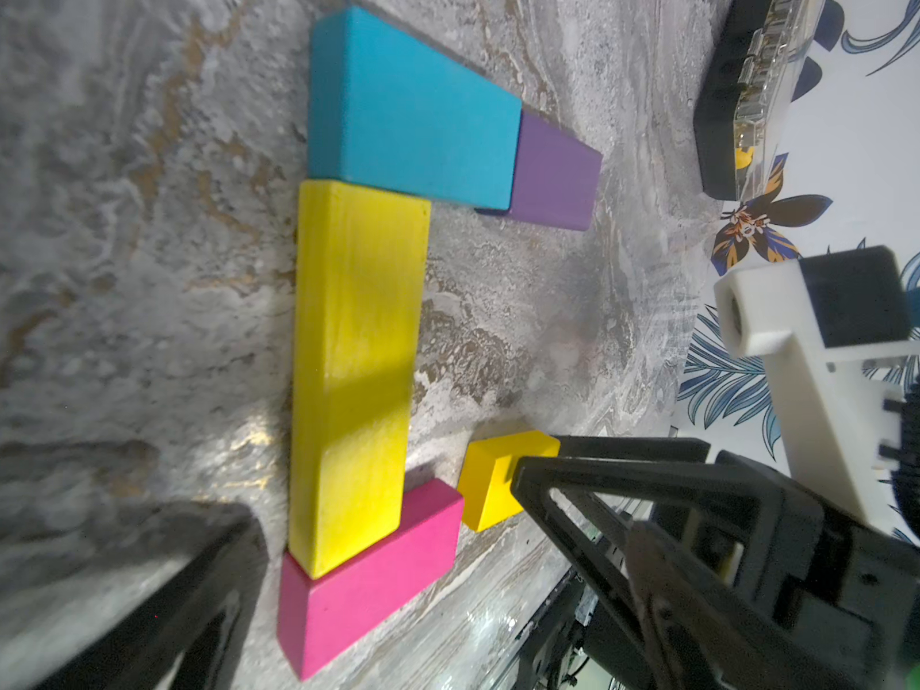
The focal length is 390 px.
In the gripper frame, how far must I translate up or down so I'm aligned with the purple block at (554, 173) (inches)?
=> The up/down move of the end effector in its own frame that lines it up with the purple block at (554, 173) is 2.8 in up.
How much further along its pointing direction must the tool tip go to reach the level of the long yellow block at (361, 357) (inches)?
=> 0.6 in ahead.
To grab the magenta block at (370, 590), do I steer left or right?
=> For the magenta block at (370, 590), it's left.
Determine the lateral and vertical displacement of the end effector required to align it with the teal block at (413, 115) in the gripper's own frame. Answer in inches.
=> Aligning the claw with the teal block at (413, 115) in the end effector's frame takes 0.3 in left and 3.5 in up.
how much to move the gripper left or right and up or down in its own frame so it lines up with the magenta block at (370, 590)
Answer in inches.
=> Move the gripper 0.8 in left and 1.0 in down.
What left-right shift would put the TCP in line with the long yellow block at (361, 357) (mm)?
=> Roughly 19 mm left.
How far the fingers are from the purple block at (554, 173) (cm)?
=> My estimate: 11.3 cm.
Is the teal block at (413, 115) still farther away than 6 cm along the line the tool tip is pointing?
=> No
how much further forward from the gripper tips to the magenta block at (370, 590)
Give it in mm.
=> About 5 mm.
